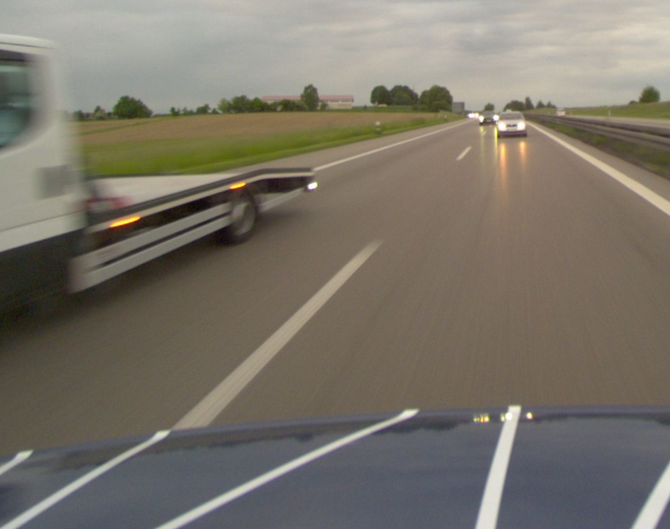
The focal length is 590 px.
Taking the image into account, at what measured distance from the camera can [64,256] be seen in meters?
5.17

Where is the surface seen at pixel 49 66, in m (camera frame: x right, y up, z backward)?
(-2.02, 1.50, -4.99)

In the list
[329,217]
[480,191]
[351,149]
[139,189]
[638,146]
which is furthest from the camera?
[351,149]

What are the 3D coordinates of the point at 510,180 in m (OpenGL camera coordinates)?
(3.92, 1.72, -12.83)

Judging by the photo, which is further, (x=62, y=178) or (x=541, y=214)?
(x=541, y=214)

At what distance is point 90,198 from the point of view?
5.37 m

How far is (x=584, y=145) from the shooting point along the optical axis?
21.4m

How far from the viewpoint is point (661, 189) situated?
32.4ft

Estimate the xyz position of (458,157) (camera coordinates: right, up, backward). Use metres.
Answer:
(4.12, 3.38, -19.43)

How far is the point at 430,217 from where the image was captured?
9.24 metres

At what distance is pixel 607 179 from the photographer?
1171 cm

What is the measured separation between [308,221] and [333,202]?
1850mm

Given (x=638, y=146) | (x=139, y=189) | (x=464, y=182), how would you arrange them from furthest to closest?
(x=638, y=146), (x=464, y=182), (x=139, y=189)

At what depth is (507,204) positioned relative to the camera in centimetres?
985

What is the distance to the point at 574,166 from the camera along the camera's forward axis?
1445cm

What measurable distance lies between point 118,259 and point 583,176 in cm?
983

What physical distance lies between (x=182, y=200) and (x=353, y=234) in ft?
7.37

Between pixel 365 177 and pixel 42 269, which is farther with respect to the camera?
pixel 365 177

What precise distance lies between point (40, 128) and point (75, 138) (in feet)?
0.74

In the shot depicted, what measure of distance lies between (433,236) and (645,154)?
434 inches

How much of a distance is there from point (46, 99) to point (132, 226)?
1.35 meters

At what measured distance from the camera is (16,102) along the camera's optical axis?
4971 millimetres
